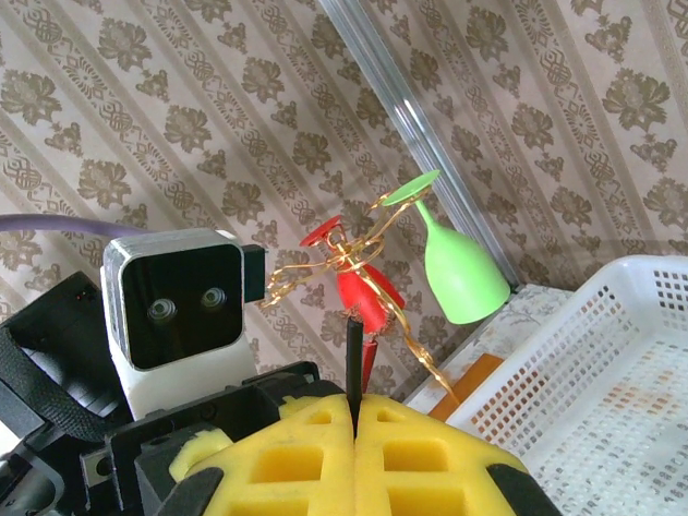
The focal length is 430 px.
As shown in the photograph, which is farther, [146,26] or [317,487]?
[146,26]

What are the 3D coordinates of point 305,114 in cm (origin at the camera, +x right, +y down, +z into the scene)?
(-6.3, -23.6, 69.7)

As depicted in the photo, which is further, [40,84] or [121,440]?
[40,84]

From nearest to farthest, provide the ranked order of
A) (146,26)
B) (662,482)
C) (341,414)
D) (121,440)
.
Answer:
(341,414) < (121,440) < (662,482) < (146,26)

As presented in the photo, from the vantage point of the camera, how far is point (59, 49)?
565 millimetres

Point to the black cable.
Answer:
[353, 357]

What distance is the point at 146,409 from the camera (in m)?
0.147

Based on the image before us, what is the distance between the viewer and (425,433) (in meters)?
0.073

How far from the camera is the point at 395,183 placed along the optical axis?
2.515 feet

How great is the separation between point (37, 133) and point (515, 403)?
27.52 inches

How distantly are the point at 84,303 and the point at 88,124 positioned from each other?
48.6 centimetres

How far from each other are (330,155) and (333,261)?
0.863 feet

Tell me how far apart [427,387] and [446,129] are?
0.440 meters

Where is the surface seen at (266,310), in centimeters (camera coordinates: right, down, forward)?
(-12.7, 8.6, 70.2)

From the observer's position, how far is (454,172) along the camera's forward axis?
76.9 centimetres

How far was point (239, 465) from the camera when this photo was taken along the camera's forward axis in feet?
0.213

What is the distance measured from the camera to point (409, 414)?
0.263ft

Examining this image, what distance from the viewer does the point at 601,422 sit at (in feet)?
1.588
